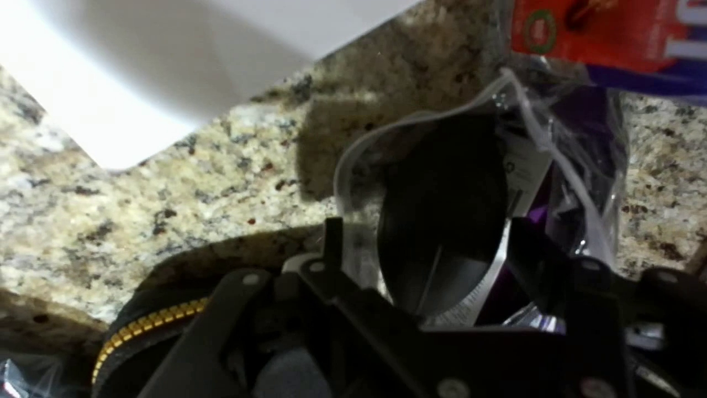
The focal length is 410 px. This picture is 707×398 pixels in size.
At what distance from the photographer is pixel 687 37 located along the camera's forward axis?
10.9 cm

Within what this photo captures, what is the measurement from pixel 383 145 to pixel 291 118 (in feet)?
0.142

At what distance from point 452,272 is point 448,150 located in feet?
0.165

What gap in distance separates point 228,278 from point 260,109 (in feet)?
0.234

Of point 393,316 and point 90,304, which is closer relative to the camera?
point 393,316

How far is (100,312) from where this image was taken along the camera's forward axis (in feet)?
0.548

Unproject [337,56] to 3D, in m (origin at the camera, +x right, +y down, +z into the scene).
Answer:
(-0.007, -0.057, 0.160)

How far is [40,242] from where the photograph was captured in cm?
14.7

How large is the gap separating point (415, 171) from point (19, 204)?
0.474ft

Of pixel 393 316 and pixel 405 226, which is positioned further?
pixel 405 226

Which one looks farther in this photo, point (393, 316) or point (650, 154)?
point (650, 154)

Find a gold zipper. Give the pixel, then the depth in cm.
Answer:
[147, 320], 14.2 cm

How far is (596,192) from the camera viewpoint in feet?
0.551

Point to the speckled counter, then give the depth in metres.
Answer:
(237, 182), 0.166 metres

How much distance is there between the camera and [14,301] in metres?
0.152

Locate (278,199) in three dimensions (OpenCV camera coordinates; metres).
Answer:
(-0.034, 0.000, 0.176)

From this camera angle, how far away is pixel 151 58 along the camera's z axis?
0.312 ft

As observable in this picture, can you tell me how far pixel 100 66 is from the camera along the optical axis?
9.2 centimetres

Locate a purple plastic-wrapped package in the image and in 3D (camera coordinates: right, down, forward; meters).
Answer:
[585, 126], at (0.095, -0.030, 0.168)

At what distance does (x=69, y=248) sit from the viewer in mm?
152
